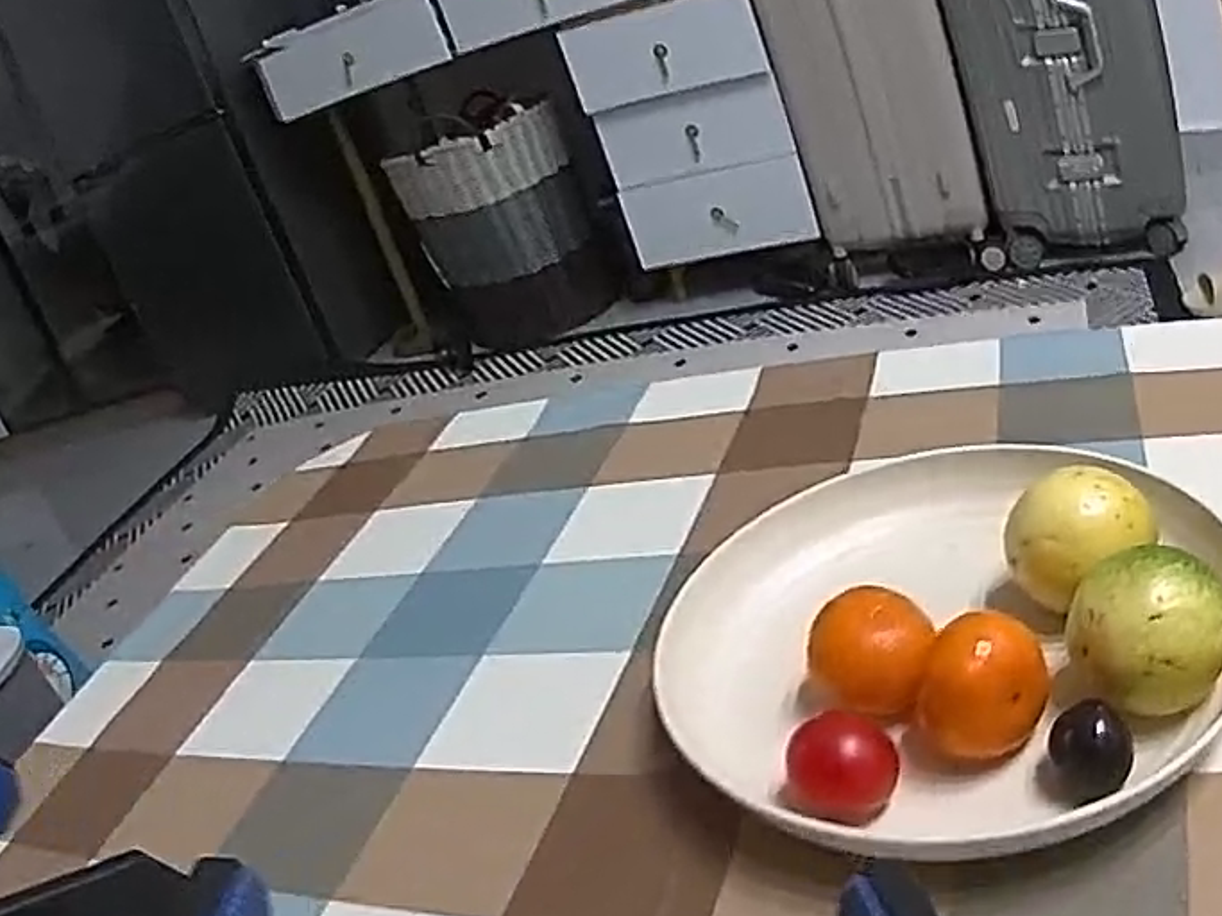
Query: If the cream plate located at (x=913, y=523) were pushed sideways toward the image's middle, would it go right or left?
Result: left
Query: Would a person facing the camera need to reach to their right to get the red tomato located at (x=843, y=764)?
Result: no
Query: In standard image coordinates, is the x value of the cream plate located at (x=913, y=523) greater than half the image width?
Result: yes
